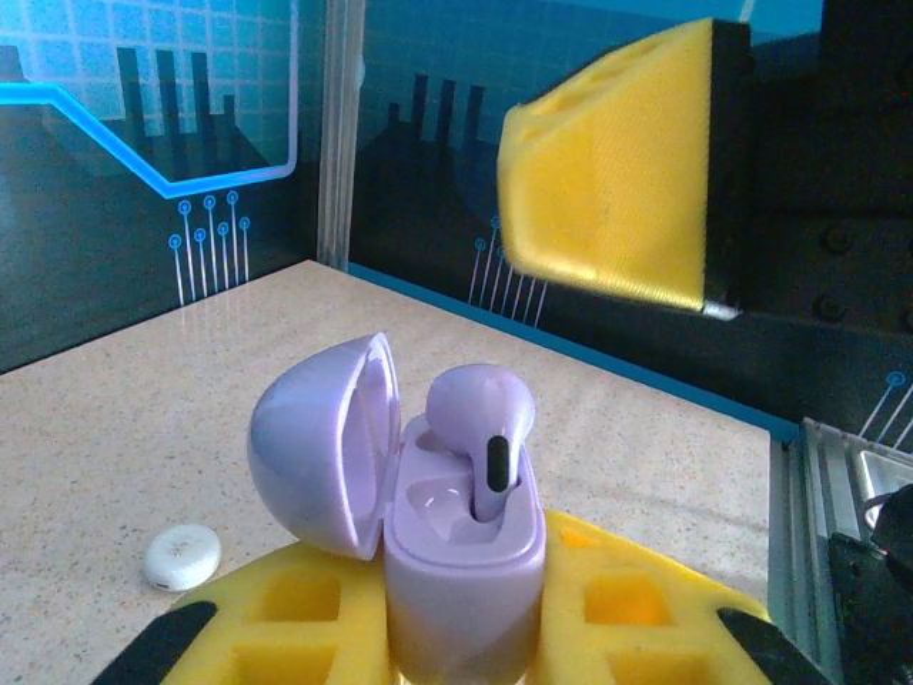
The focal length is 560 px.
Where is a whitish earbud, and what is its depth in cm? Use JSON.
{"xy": [480, 410], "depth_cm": 8.9}
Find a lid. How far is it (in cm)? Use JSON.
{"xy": [324, 424], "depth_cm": 7.4}
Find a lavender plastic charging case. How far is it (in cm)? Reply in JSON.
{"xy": [334, 467], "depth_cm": 7.2}
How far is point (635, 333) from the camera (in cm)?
75.4
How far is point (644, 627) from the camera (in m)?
0.067
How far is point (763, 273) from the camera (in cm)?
12.7
